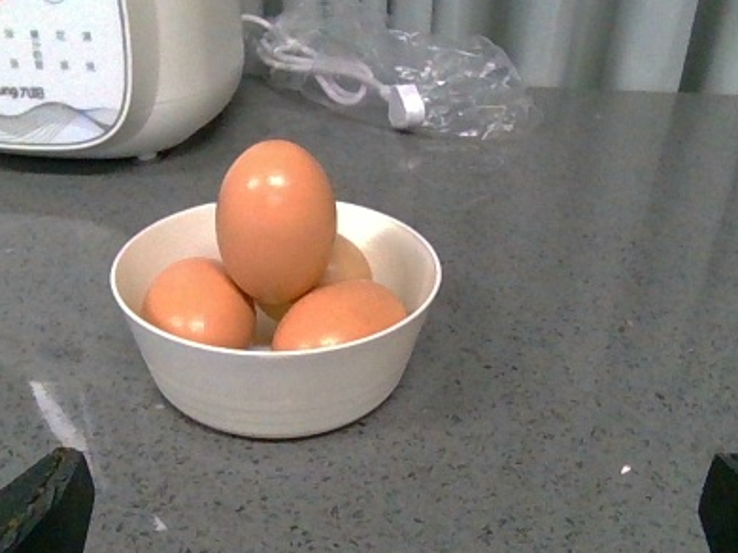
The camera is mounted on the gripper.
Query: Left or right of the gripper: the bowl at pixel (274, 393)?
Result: Left, that's it.
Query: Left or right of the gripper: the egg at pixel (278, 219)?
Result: Left, that's it.
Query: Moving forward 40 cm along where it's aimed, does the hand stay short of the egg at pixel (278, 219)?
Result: nope
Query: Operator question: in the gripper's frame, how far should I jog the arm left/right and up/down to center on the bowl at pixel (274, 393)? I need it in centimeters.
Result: Move 2.3 cm to the left and 7.5 cm down.
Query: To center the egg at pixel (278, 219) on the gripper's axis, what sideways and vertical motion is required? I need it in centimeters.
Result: In the tool frame, pointing the fingers straight at the egg at pixel (278, 219) calls for a shift of 2.3 cm to the left and 3.3 cm down.
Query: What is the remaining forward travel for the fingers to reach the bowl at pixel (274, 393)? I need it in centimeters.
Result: 11.7 cm along the approach axis.
